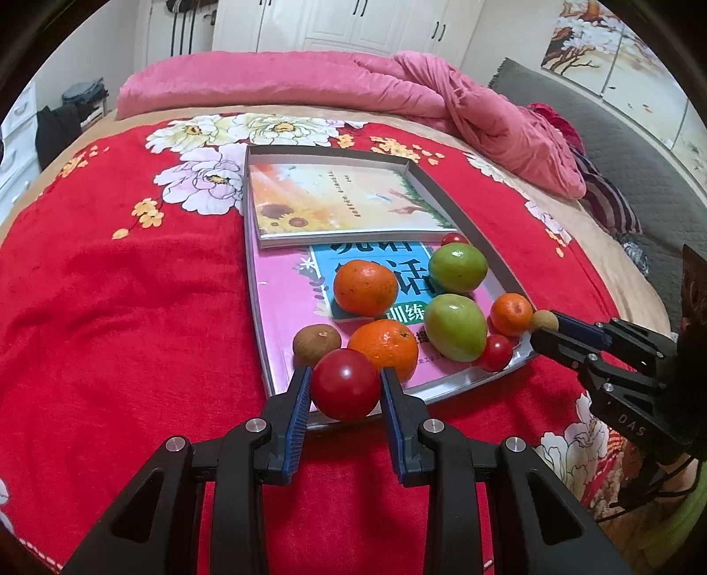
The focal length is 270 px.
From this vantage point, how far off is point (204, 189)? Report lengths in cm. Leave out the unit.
23.3

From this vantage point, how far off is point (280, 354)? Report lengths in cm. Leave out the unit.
15.9

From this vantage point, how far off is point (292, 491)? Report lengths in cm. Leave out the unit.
11.5

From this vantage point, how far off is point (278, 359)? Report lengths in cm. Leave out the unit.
15.7

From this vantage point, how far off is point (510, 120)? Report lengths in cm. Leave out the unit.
47.8

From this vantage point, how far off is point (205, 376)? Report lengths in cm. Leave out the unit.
14.2

